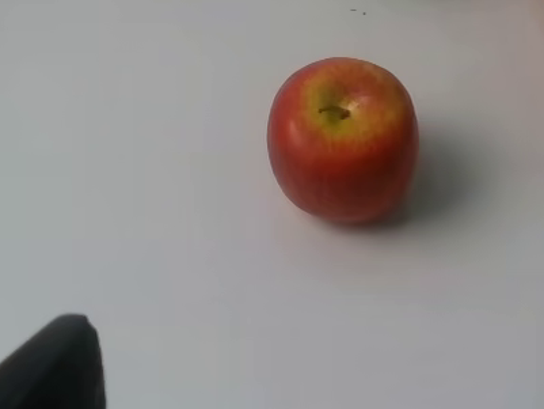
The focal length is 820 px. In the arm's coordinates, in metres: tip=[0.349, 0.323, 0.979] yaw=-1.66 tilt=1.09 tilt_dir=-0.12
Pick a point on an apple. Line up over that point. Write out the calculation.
Apple: at (343, 139)
Spot straight below the gripper: below the image
Offset right in the image: about 0.010 m
Offset up in the image: about 0.192 m
Image right, in the arm's axes = (cos(yaw), sin(yaw)) = (cos(-1.66), sin(-1.66)) = (-0.089, -0.996)
Image up, in the arm's axes = (-sin(yaw), cos(yaw)) = (0.996, -0.089)
Move = offset right * image right + offset up * image up = 0.010 * (-0.089, -0.996) + 0.192 * (0.996, -0.089) = (0.190, -0.027) m
Goal = tip + move = (0.349, 0.323) + (0.190, -0.027) = (0.539, 0.296) m
Length of the move = sqrt(0.190^2 + (-0.027)^2) = 0.192 m
Lined up before moving (within 0.02 m)? 0.192 >= 0.02, so no
